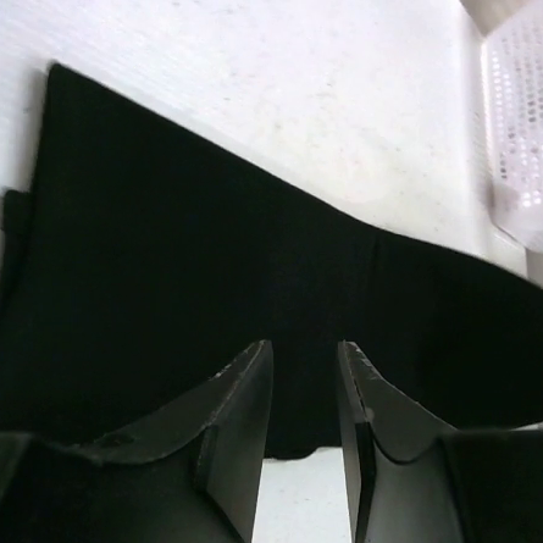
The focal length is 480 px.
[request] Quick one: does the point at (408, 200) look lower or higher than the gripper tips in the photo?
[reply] higher
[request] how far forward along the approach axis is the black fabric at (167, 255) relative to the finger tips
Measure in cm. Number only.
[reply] 7.7
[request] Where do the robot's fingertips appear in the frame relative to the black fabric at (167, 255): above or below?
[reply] below
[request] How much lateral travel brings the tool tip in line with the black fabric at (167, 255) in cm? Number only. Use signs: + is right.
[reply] -6.6
